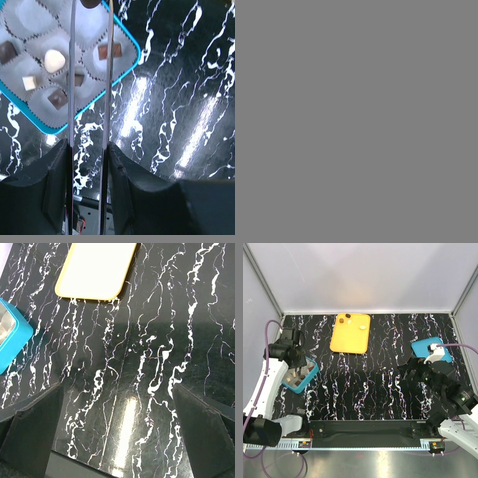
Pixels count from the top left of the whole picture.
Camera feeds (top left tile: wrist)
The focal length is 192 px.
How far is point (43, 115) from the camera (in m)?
0.313
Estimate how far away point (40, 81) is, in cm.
29.3
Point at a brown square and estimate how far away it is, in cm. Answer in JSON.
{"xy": [117, 50], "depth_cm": 28.3}
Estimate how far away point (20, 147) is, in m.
0.363
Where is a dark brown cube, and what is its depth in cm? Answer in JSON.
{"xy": [6, 51], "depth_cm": 28.4}
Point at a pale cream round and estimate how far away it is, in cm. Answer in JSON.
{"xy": [53, 60], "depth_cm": 28.4}
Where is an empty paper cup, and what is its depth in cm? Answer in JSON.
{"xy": [90, 27], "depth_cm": 26.6}
